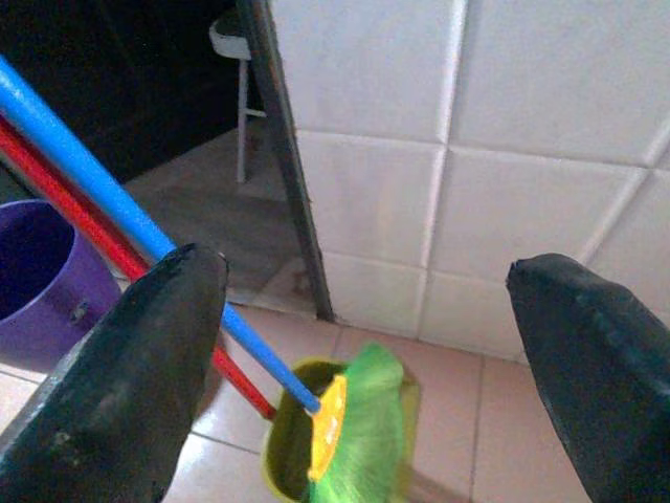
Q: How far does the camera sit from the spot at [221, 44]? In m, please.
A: approximately 0.838 metres
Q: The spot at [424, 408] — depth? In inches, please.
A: approximately 31.4 inches
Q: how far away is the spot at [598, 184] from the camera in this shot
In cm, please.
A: approximately 44.0 centimetres
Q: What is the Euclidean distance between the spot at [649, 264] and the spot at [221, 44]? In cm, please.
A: approximately 80.5 centimetres
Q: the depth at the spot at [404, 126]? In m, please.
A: approximately 0.457 metres
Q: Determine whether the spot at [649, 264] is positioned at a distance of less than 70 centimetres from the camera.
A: yep
